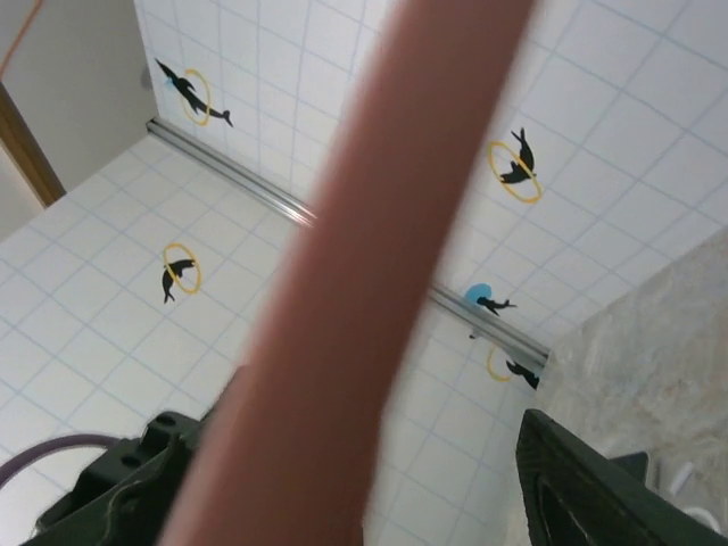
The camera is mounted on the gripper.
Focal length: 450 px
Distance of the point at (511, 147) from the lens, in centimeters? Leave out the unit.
60

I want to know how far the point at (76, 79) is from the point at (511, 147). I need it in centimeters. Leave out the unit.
201

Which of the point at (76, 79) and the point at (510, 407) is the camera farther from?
point at (76, 79)

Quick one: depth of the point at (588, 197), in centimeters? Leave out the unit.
59

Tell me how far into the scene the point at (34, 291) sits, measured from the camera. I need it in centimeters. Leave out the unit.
75

